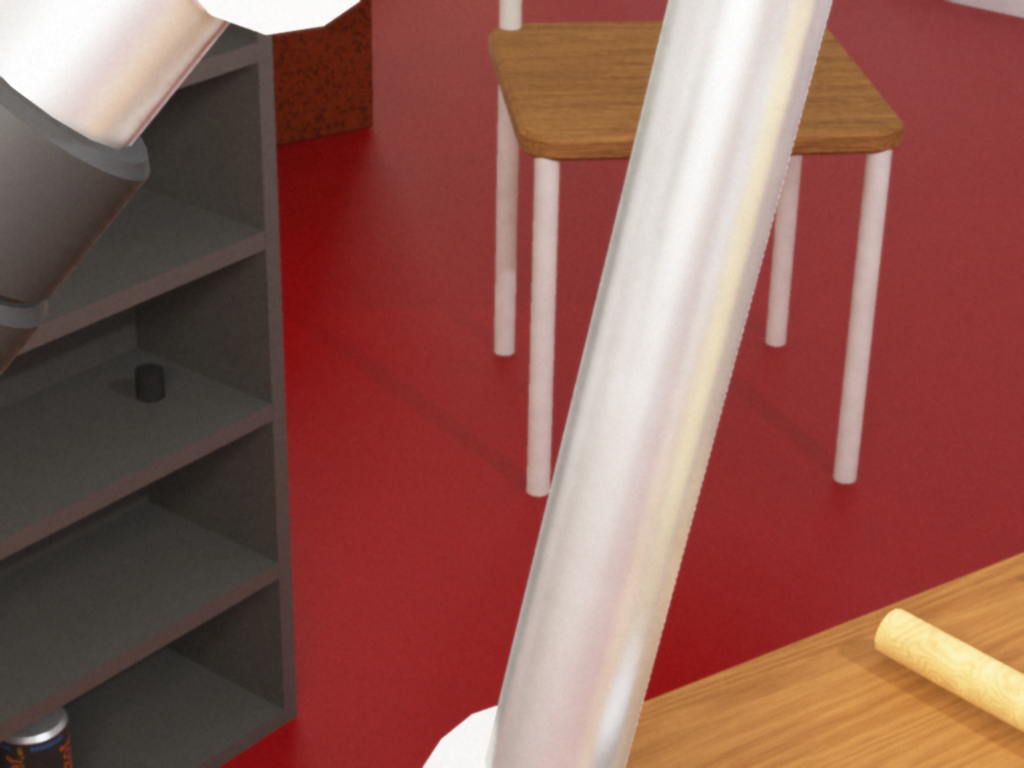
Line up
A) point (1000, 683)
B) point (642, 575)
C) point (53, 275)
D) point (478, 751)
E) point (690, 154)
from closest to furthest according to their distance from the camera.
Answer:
point (53, 275) → point (690, 154) → point (642, 575) → point (478, 751) → point (1000, 683)

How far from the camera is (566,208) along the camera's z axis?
3281 mm

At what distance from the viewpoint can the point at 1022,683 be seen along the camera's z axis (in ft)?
3.248

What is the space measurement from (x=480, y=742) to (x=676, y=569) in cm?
10.9

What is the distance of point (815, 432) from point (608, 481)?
1.966 m

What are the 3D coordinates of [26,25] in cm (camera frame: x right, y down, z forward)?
(-11.3, -8.3, 47.7)

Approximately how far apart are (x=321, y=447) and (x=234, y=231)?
78.5cm

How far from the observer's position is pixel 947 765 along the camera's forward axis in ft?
3.193

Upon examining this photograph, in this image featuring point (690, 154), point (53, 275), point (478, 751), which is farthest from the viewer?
point (478, 751)

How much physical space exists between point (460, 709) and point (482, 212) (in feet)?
4.313

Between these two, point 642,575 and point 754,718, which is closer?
point 642,575

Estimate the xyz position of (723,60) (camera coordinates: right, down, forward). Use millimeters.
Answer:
(67, -102, 647)

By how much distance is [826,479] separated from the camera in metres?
2.524

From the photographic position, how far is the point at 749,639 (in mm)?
2213

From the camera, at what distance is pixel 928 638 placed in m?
1.024

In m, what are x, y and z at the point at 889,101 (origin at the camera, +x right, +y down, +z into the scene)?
(0.691, -0.517, 3.764)

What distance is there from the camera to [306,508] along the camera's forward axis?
2.440 meters

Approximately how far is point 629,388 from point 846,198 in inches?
107.04

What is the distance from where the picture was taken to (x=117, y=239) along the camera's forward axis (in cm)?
179.7

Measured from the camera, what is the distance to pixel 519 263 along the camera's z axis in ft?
10.126

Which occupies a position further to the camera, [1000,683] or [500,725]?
[1000,683]

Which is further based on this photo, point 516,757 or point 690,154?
point 516,757

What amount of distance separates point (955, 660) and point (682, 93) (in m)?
0.453
